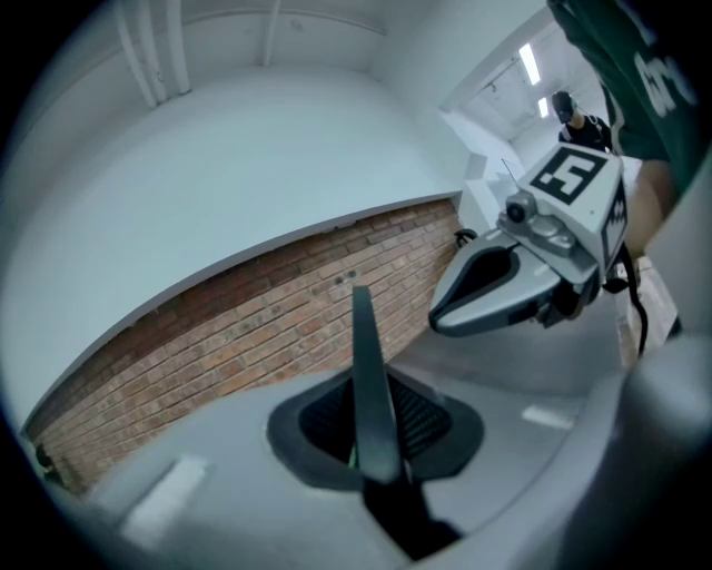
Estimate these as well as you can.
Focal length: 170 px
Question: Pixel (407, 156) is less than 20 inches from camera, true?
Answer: No.

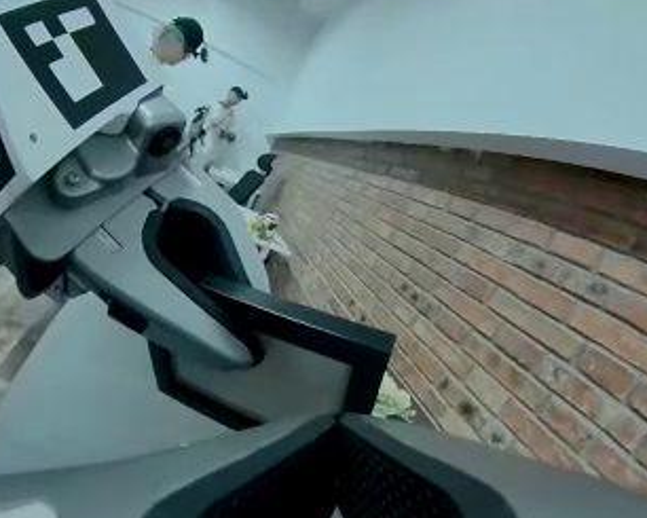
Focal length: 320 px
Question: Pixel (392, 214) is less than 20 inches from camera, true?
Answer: No.

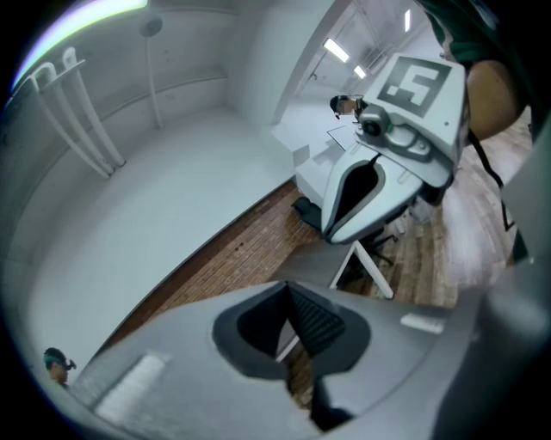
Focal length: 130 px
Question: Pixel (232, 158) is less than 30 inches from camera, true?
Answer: No.

